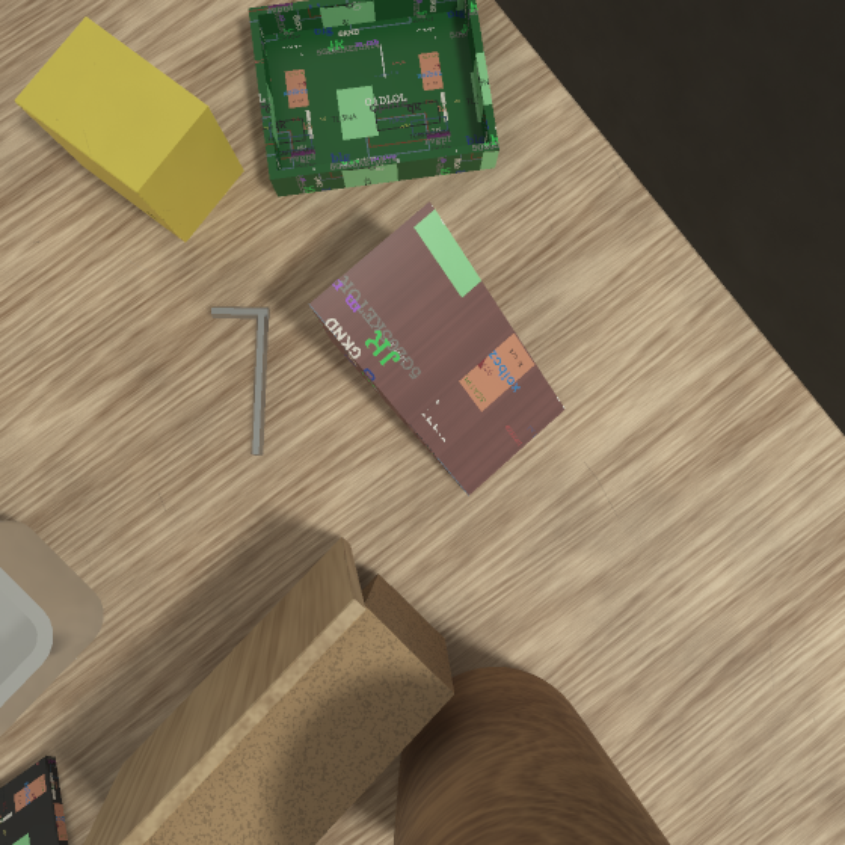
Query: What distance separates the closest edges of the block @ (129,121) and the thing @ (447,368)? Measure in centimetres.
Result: 8 centimetres
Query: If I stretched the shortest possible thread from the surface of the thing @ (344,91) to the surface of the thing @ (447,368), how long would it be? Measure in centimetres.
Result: 4 centimetres
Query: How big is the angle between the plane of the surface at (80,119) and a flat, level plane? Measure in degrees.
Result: 0°
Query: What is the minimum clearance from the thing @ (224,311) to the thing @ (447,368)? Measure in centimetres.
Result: 3 centimetres
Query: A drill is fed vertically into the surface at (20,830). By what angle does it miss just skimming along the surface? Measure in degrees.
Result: 56°
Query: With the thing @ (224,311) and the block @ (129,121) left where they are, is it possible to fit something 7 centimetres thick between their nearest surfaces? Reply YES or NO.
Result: NO
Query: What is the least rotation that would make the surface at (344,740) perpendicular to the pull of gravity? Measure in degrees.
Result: 0°
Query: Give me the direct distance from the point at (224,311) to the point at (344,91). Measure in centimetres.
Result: 12 centimetres
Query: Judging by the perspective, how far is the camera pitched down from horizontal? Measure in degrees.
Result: 85°
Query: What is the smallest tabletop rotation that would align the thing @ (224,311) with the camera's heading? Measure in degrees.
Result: 3°
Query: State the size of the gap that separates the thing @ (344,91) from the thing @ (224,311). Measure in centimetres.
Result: 5 centimetres
